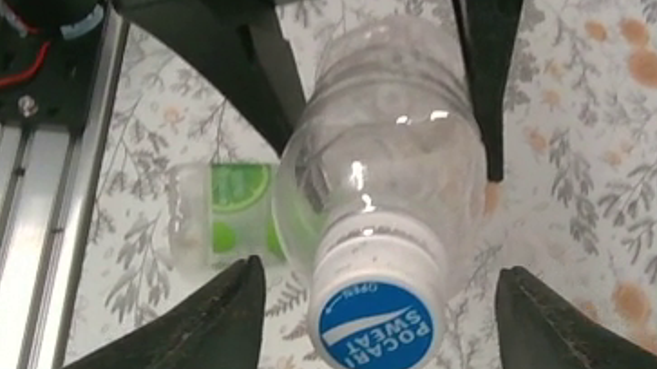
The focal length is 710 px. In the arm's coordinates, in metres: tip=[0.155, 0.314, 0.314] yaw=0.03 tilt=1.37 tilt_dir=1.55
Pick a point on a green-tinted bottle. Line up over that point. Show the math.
Green-tinted bottle: pixel (225, 214)
Going straight down, the gripper lands at: (378, 282)
Error right in the picture ≈ -0.035 m
Error up in the picture ≈ 0.131 m
Picture right, in the arm's axes = (cos(yaw), sin(yaw)) = (cos(0.03), sin(0.03)) = (1.000, 0.030)
Picture up, in the arm's axes = (-sin(yaw), cos(yaw)) = (-0.030, 1.000)
Move = error right * picture right + error up * picture up = -0.035 * (1.000, 0.030) + 0.131 * (-0.030, 1.000) = (-0.039, 0.130) m
Target = tip + move = (0.155, 0.314) + (-0.039, 0.130) = (0.116, 0.444) m
Distance to move = sqrt((-0.039)^2 + 0.130^2) = 0.136 m
Lined up already (within 0.02 m)? 0.136 >= 0.02, so no
